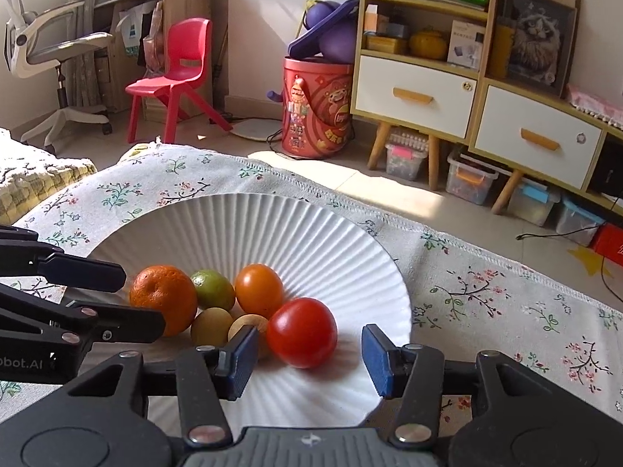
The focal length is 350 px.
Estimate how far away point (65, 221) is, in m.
0.287
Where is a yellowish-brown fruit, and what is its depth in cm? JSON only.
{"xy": [209, 329], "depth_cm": 18.9}
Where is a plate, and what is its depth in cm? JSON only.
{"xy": [321, 256], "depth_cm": 24.0}
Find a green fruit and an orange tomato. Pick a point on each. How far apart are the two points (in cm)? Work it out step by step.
Green fruit: at (214, 291), depth ~ 20.6 cm
Orange tomato: at (259, 288), depth ~ 20.7 cm
Gap across the image ~ 2.8 cm
Depth gap = 20.7 - 20.6 = 0.1 cm
Distance = sqrt(gap across the image**2 + depth gap**2) = sqrt(2.8**2 + 0.1**2) = 2.8 cm
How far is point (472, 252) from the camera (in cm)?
29.9
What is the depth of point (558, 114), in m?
0.707
